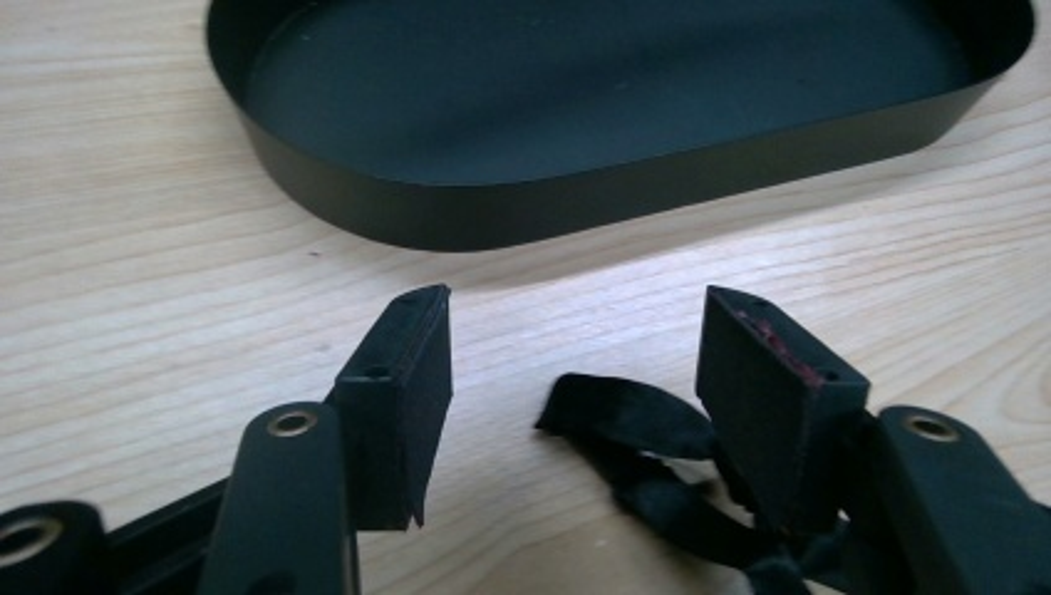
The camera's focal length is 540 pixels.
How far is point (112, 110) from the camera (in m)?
0.183
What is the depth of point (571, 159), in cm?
18.2
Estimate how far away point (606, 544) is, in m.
0.125
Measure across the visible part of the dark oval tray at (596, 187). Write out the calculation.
Real size ≈ 23.4 cm
Edge pixels: (246, 126), (953, 126)
Apparent size = 953 - 246 = 707 px
